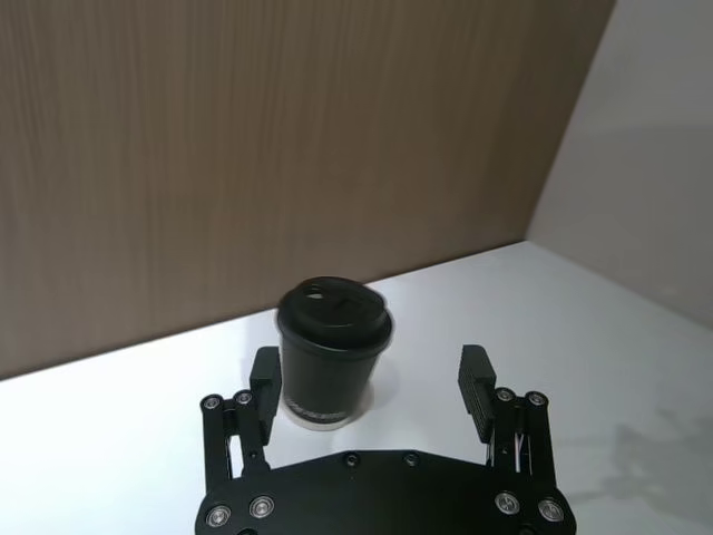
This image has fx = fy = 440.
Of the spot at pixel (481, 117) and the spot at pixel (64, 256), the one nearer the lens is the spot at pixel (64, 256).
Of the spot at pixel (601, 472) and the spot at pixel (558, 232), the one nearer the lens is the spot at pixel (601, 472).
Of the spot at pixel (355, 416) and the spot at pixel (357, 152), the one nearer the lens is the spot at pixel (355, 416).
